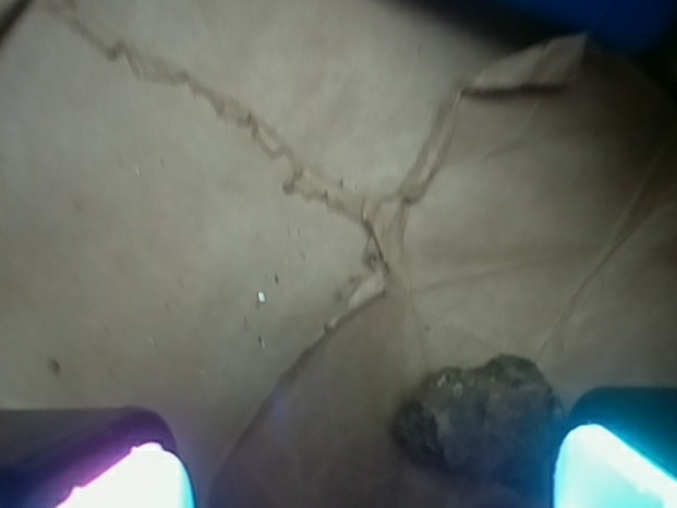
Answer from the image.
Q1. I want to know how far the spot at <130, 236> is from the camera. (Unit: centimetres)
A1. 12.0 cm

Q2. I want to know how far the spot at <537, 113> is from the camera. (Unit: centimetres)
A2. 11.8 cm

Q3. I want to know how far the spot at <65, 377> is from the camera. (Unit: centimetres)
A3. 11.9 cm

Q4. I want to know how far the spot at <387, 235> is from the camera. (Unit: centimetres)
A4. 12.2 cm

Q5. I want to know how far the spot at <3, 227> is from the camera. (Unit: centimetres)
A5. 11.6 cm

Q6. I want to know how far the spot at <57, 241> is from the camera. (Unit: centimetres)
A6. 11.8 cm

